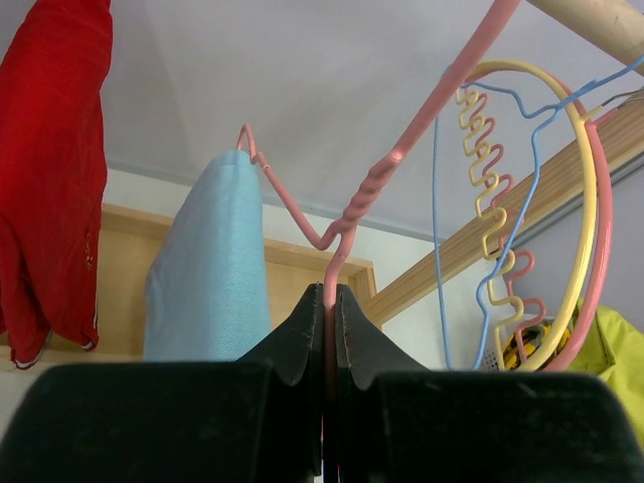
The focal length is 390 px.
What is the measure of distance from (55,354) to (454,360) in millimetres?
679

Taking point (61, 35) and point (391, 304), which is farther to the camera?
point (391, 304)

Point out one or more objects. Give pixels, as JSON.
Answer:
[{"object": "thin pink wire hanger", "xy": [372, 181]}]

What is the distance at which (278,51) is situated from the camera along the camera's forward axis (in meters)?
0.56

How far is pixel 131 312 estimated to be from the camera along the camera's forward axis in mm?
557

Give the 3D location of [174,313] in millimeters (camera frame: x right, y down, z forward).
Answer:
(-102, 48, 263)

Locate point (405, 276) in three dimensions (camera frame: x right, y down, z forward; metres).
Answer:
(0.120, 0.053, 0.609)

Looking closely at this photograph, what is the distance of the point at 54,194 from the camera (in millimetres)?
285

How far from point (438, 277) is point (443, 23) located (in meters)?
0.36

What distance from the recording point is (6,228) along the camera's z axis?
0.774 ft

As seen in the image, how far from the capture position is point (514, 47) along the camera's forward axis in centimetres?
58.9

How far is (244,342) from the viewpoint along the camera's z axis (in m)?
0.21

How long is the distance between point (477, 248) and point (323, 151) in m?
0.36

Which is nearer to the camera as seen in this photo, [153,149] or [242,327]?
[242,327]

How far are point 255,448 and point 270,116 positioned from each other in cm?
66.6

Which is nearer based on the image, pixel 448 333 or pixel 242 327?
pixel 242 327

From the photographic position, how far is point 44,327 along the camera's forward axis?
14.49 inches

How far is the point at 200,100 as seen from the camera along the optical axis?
614 millimetres
